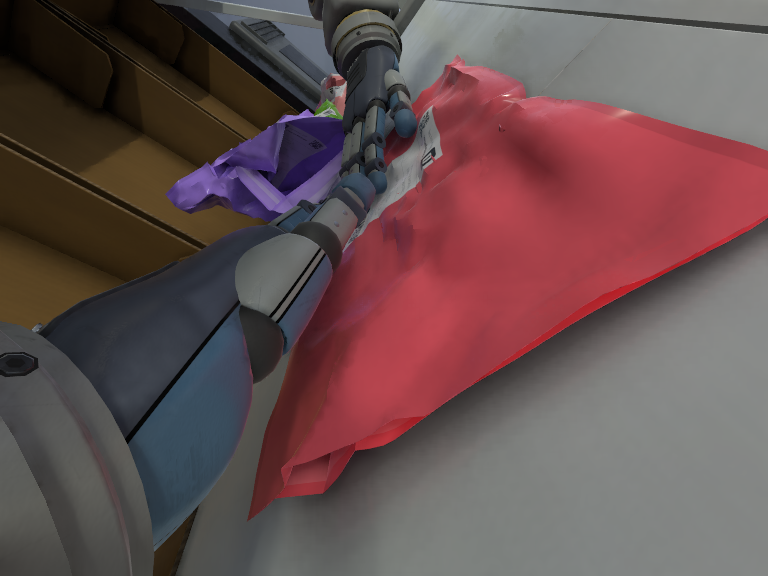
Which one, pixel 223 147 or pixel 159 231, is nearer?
pixel 159 231

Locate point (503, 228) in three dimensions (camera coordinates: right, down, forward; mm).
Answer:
(40, -20, 119)

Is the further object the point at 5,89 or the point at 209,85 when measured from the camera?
the point at 209,85

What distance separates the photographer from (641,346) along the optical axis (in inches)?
2.78

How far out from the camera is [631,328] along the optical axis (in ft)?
0.242

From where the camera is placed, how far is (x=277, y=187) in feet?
1.741

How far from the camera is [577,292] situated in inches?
3.15

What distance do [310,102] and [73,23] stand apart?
3.619 ft

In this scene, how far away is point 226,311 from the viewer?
7.3 cm

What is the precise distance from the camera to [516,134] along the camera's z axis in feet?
0.445

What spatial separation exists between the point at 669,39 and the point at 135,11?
0.992 meters

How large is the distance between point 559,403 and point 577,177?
0.208 feet

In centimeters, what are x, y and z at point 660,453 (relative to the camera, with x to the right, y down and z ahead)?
(4.6, 2.8, 6.0)

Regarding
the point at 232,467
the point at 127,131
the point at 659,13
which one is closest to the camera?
the point at 659,13

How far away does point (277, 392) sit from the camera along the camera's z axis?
231mm

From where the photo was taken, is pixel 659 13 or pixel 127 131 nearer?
pixel 659 13

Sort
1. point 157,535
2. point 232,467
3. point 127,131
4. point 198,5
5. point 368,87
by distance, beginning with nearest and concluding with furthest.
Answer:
point 157,535, point 232,467, point 368,87, point 127,131, point 198,5

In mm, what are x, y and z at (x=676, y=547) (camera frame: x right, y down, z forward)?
(43, 39, 53)

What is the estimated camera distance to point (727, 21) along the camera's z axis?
92 millimetres

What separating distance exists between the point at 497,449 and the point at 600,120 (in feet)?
0.318

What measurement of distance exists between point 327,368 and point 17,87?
66.2 centimetres

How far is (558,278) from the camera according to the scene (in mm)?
92

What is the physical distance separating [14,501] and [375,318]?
0.106m
